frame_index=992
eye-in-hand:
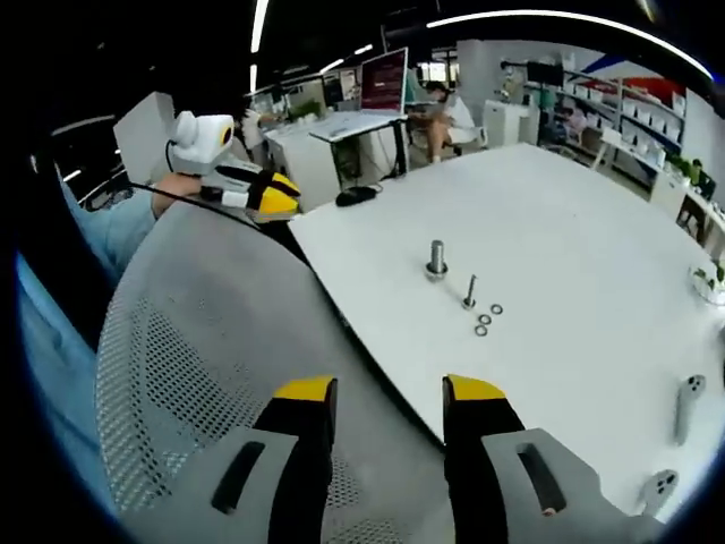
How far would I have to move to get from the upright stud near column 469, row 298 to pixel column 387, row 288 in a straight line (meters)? 0.13 meters or so.
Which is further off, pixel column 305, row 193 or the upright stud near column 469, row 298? I think pixel column 305, row 193.
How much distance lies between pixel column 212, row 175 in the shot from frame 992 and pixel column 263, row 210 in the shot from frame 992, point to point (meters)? Just about 0.09 meters.
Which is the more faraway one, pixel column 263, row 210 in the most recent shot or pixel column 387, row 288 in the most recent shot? Pixel column 387, row 288 in the most recent shot is the more distant one.
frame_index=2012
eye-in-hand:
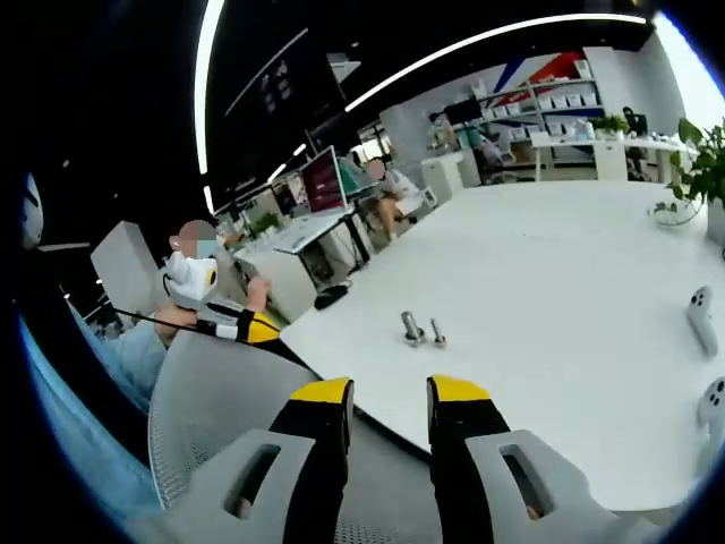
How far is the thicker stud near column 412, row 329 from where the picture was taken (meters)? I'd estimate 0.40 meters.
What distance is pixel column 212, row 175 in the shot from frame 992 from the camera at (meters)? The camera is 0.23 meters from pixel column 212, row 175 in the shot from frame 992.
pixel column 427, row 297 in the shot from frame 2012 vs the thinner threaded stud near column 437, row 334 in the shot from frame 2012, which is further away Farther: pixel column 427, row 297 in the shot from frame 2012
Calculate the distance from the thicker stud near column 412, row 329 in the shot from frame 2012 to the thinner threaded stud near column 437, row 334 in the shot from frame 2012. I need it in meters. Just about 0.04 meters.
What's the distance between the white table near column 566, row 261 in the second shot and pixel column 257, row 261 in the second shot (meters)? The distance is about 2.51 meters.
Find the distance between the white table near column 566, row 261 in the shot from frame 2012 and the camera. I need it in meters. 0.42 meters from the camera.
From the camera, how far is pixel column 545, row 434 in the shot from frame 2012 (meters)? 0.18 meters.
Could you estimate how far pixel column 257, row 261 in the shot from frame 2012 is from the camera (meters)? The camera is 2.28 meters from pixel column 257, row 261 in the shot from frame 2012.
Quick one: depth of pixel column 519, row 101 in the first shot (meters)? 3.18 meters from the camera.
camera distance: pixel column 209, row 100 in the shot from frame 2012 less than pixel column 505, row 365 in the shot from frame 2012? No
